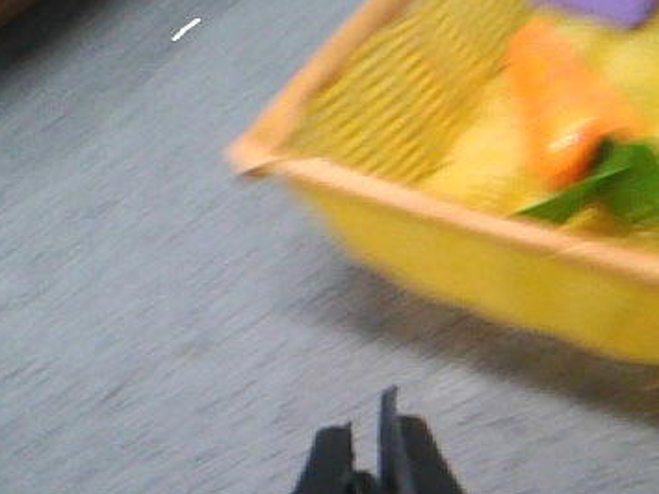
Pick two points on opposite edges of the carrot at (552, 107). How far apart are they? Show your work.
True size ≈ 4.0 cm
Edge pixels: (525, 134), (591, 70)
Size in the image = √((591 − 525)² + (134 − 70)²) = 92 px
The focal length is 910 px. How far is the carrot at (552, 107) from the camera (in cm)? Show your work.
Distance from the camera = focal length × true size / size in the image = 910 × 4.0 / 92 = 39.6 cm
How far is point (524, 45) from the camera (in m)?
0.438
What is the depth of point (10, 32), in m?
0.509
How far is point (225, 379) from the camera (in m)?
0.330
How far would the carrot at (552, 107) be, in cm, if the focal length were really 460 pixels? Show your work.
Distance from the camera = focal length × true size / size in the image = 460 × 4.0 / 92 = 20.0 cm
